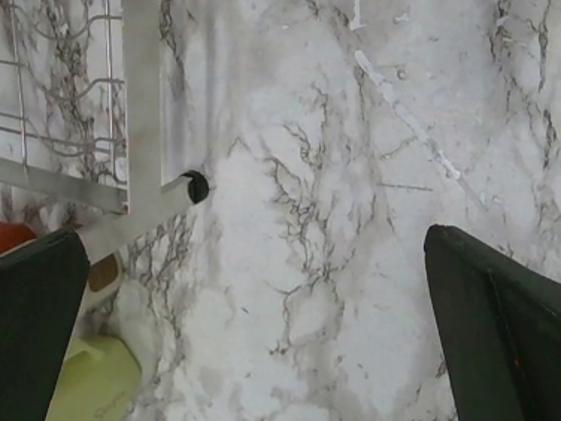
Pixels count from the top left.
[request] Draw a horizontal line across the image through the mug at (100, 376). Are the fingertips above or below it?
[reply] Above
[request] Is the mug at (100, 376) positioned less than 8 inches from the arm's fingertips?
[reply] No
